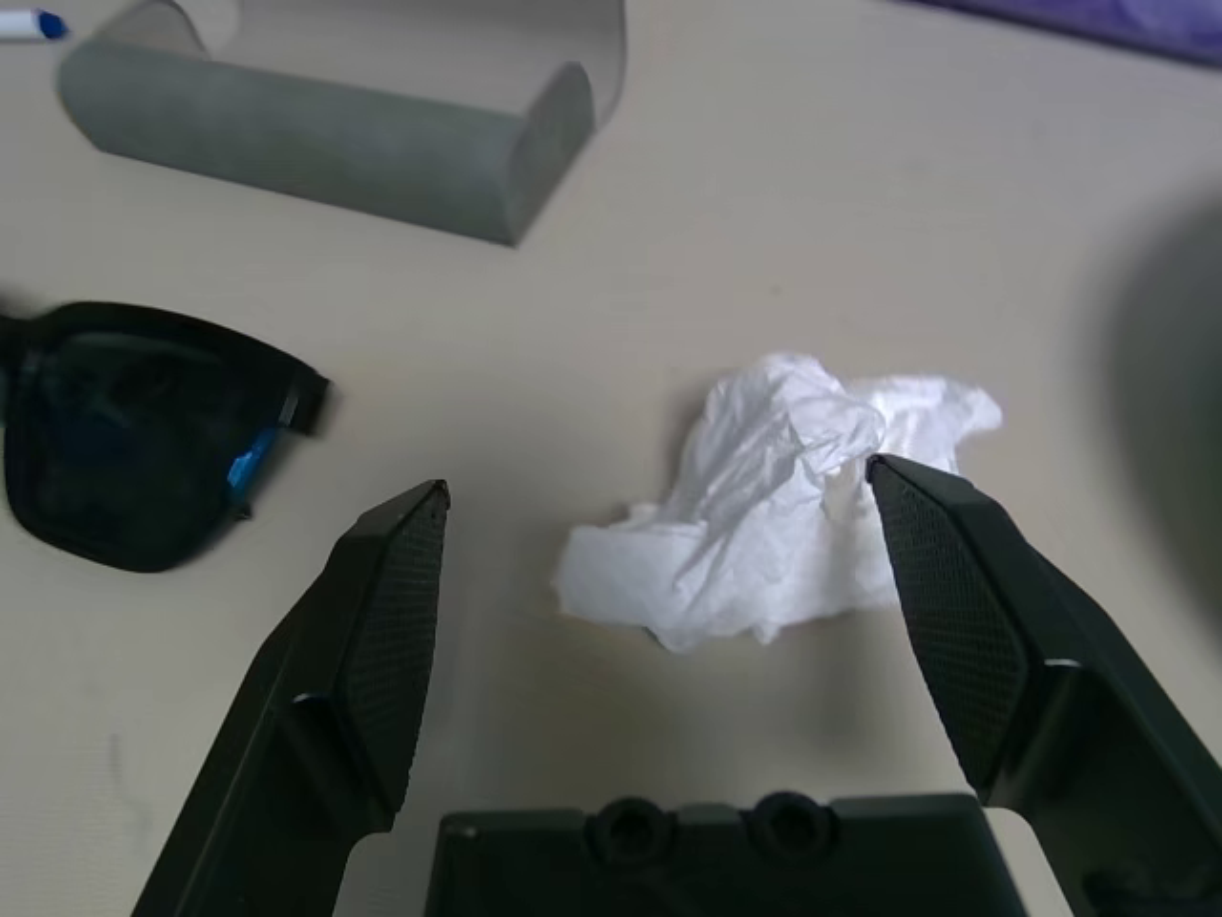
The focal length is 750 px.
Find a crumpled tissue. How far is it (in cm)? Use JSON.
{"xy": [766, 503], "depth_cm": 14.2}
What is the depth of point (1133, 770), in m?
0.07
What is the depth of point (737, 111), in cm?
23.4
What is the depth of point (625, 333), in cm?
18.8
